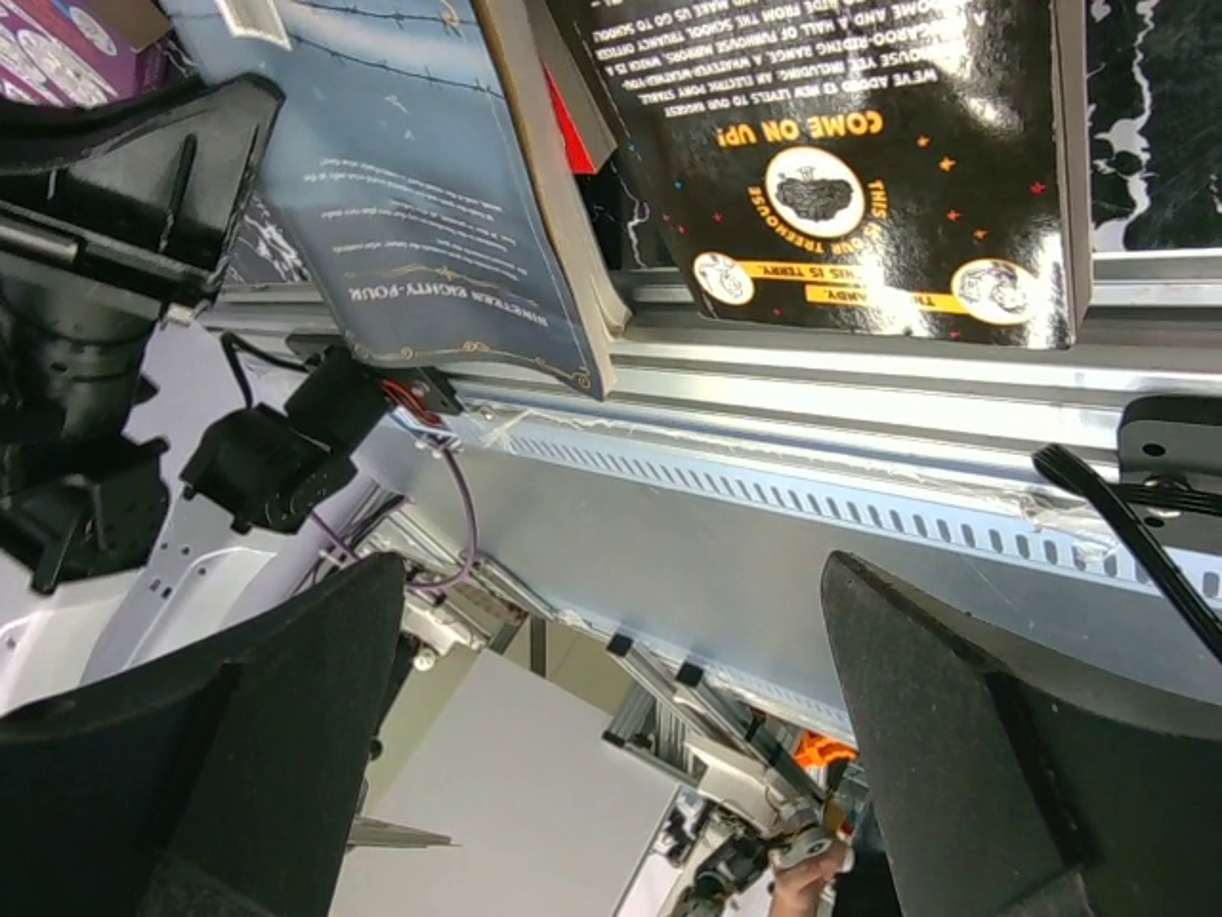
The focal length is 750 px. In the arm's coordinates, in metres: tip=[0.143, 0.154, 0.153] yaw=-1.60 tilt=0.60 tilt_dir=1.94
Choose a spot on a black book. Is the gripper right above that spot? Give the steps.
Black book: at (860, 153)
Where the gripper would land: (860, 186)
Offset right in the image ≈ -0.002 m
Offset up in the image ≈ 0.009 m
Image right, in the arm's axes = (cos(yaw), sin(yaw)) = (cos(-1.60), sin(-1.60)) = (-0.029, -1.000)
Image up, in the arm's axes = (-sin(yaw), cos(yaw)) = (1.000, -0.029)
Move = offset right * image right + offset up * image up = -0.002 * (-0.029, -1.000) + 0.009 * (1.000, -0.029) = (0.009, 0.002) m
New position = tip + move = (0.143, 0.154) + (0.009, 0.002) = (0.152, 0.156) m
Distance to move = sqrt(0.009^2 + 0.002^2) = 0.009 m
Lined up (within 0.02 m)? 0.009 < 0.02, so yes
